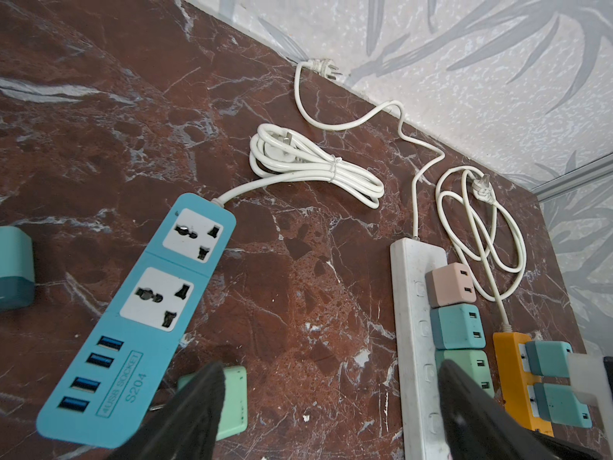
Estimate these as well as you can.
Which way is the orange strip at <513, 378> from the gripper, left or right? right
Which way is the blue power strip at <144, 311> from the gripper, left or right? left
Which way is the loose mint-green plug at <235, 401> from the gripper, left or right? left
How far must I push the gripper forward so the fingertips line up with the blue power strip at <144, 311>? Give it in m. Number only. 0.074
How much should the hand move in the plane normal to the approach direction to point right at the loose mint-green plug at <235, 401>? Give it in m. left: 0.068 / down: 0.102
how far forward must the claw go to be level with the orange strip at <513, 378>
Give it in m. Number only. 0.169
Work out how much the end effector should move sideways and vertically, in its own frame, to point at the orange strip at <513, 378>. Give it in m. right: 0.257 / down: 0.247
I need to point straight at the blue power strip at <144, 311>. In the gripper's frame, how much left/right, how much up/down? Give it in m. left: 0.126 / down: 0.038
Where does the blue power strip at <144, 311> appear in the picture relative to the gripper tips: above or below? above
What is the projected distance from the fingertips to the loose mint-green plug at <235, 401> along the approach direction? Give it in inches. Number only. 2.2
